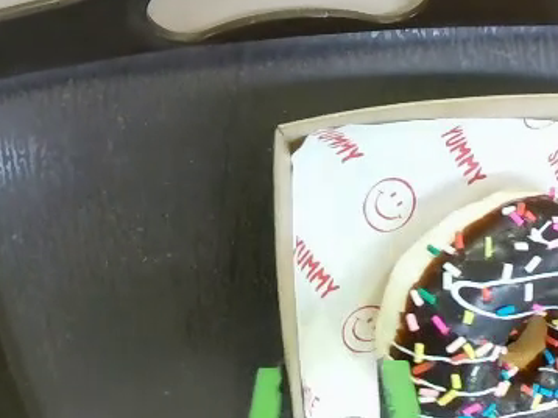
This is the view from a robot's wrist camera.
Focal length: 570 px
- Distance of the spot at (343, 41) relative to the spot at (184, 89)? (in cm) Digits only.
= 5.4
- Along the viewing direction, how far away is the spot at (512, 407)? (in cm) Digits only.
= 16.2
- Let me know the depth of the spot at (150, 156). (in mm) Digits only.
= 186
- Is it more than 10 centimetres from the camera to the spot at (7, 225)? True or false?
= true
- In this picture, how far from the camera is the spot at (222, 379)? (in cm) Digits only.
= 20.9
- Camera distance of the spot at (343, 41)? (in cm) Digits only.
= 17.9
